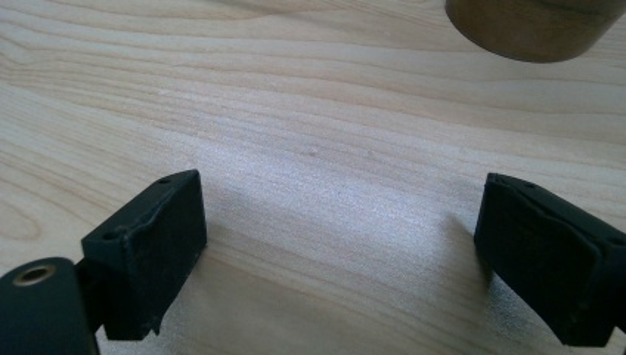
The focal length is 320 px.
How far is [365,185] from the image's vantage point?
10.7 centimetres

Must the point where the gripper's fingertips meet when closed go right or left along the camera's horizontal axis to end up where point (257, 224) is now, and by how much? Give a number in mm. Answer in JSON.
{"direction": "left", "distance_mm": 26}

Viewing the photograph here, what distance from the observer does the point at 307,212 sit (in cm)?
10.3

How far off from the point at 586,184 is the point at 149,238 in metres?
0.133

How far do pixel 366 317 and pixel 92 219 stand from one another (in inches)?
3.55

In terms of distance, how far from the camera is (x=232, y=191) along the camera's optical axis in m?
0.107

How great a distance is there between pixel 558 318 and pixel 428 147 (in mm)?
64

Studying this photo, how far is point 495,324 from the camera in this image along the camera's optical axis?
0.088 metres

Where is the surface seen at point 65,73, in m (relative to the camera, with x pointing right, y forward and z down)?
(-0.101, 0.130, -0.043)

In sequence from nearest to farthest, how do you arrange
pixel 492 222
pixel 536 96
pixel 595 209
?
pixel 492 222
pixel 595 209
pixel 536 96

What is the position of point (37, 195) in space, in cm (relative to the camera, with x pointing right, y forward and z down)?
(-9.1, 10.6, 0.6)

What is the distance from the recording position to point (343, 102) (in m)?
0.123

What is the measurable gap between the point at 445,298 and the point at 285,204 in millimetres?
55

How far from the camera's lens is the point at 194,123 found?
0.119m

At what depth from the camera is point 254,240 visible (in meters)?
0.099

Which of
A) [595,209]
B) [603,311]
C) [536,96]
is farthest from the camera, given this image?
[536,96]

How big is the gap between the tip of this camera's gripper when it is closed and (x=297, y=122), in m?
0.031

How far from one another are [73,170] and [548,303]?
142 mm

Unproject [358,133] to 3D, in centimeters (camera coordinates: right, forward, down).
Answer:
(1.7, 11.7, -1.6)

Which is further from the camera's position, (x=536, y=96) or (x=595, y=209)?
(x=536, y=96)

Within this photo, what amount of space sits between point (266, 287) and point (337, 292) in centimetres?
2.1

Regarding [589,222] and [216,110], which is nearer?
[589,222]

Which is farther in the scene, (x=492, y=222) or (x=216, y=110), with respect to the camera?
(x=216, y=110)

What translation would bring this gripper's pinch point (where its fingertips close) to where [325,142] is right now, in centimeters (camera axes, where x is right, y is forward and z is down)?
(-0.4, 0.3, -1.9)

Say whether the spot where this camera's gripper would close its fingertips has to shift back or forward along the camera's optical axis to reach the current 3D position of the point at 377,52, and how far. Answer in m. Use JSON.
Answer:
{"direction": "forward", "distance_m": 0.023}

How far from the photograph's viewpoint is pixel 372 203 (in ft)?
0.343

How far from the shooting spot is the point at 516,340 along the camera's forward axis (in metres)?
0.087
